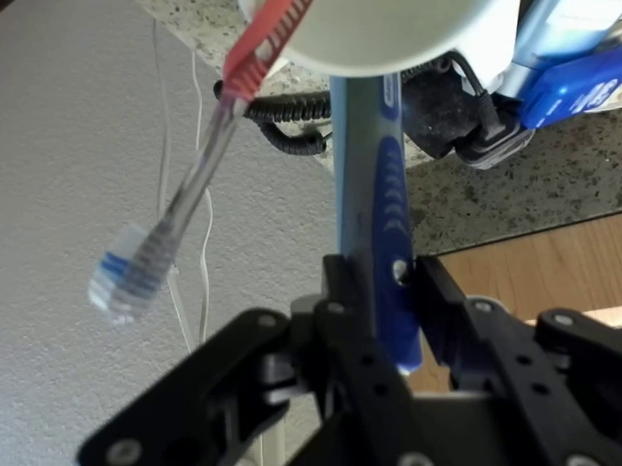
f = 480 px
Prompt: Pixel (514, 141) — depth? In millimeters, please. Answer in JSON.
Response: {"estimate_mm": 293}

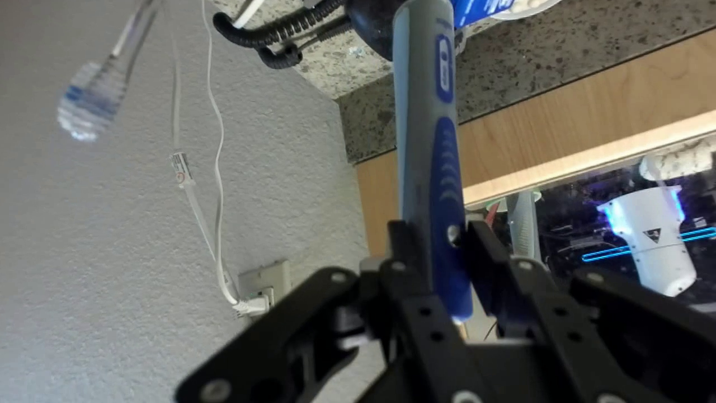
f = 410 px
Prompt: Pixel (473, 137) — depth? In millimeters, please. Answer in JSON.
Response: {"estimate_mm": 347}

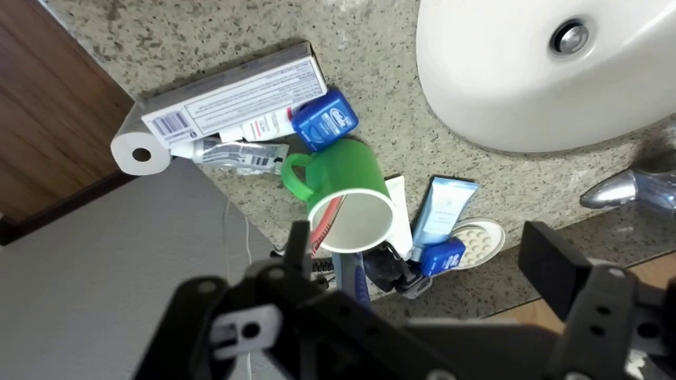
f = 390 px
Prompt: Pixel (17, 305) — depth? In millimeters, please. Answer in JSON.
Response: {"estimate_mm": 1066}

